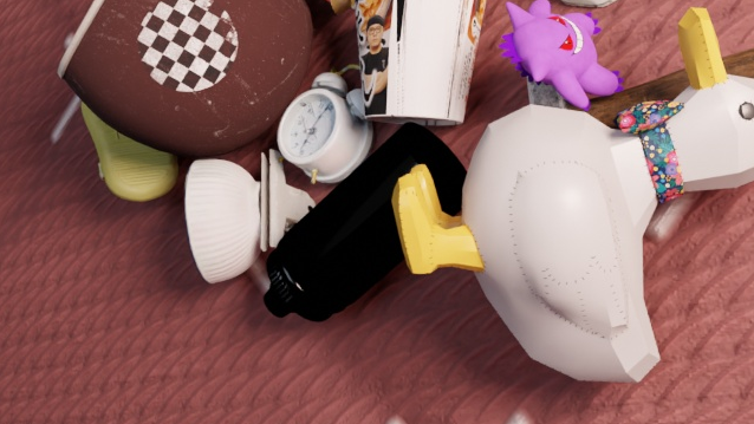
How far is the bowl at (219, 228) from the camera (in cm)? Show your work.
Edges: (220, 158), (220, 283)
Physical size parallel to the image plane ~ 11.8 cm
Apparent size = 283 - 158 = 125 px
Focal length ~ 1080 px
Distance = focal length * physical size / apparent size = 1080 * 11.8 / 125 = 102.0 cm
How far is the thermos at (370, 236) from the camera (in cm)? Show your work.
Edges: (269, 312), (449, 148)
Physical size parallel to the image plane ~ 21.1 cm
Apparent size = sqrt((449 - 269)**2 + (312 - 148)**2) = 244 px
Distance = focal length * physical size / apparent size = 1080 * 21.1 / 244 = 93.4 cm
